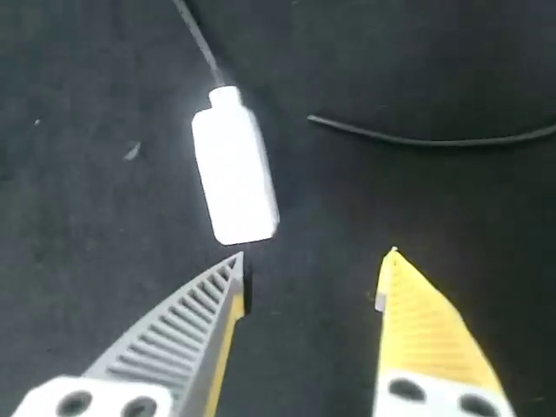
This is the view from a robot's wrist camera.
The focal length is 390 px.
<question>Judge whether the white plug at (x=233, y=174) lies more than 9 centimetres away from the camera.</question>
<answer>Yes.</answer>
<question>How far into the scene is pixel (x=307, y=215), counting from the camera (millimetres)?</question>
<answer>167 millimetres.</answer>
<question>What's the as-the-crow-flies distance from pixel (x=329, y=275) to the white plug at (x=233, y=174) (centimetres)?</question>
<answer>6.7 centimetres.</answer>
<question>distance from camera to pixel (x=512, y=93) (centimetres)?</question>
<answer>15.5 centimetres.</answer>
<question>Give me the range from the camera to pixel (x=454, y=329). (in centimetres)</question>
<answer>9.2 centimetres.</answer>
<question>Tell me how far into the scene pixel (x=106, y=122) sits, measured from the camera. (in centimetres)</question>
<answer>16.2 centimetres.</answer>
